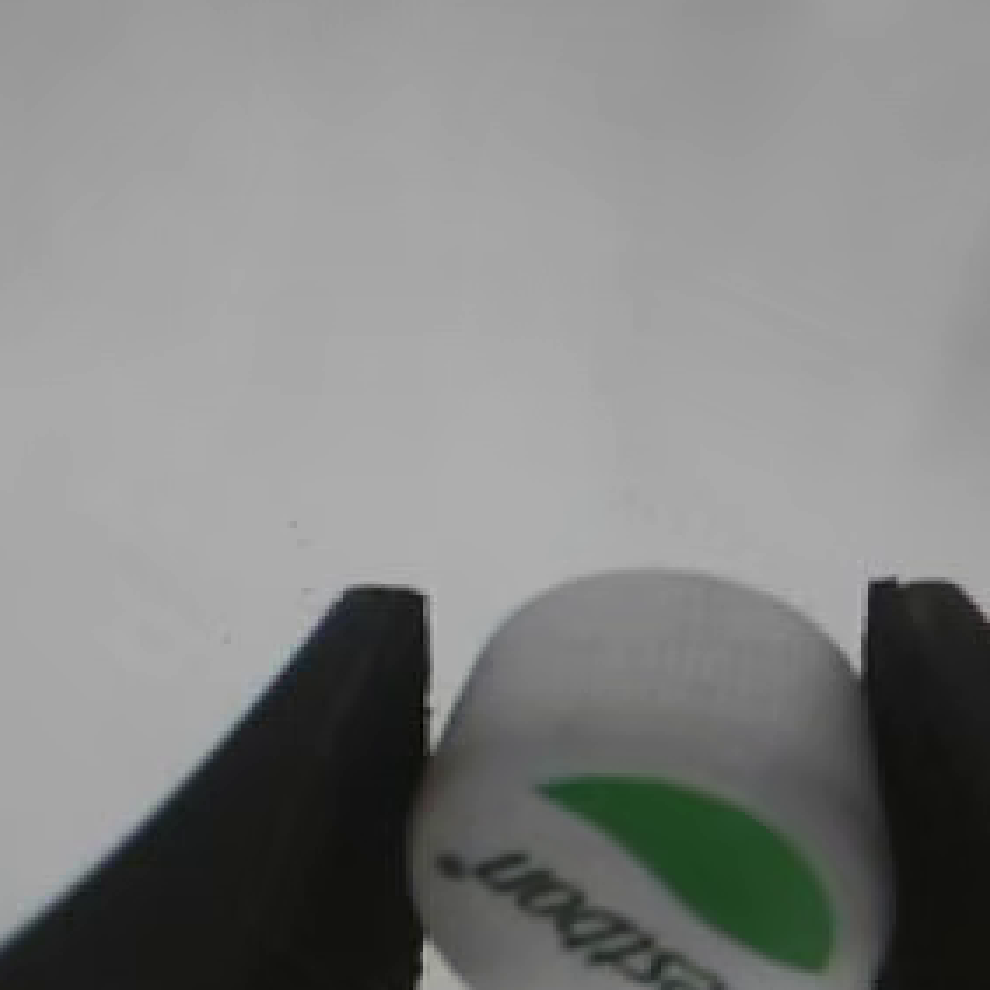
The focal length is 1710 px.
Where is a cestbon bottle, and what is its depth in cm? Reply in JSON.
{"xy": [648, 823], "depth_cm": 9.4}
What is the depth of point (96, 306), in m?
0.16
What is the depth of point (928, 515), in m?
0.15
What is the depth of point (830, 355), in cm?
14.6
